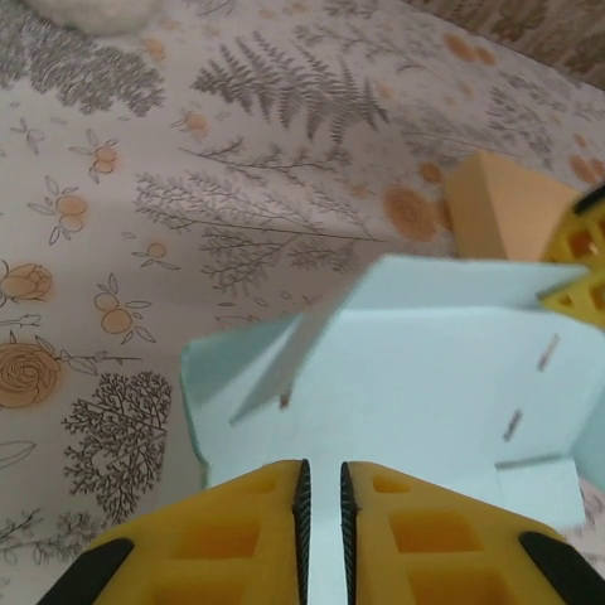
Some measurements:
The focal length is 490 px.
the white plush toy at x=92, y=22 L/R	left
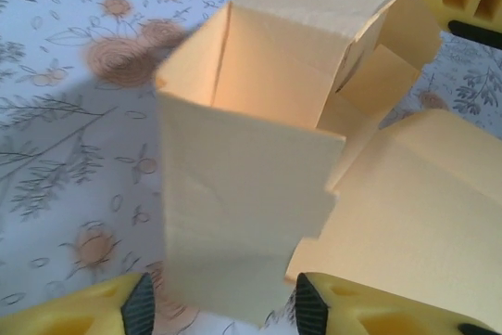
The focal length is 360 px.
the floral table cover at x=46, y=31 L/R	left
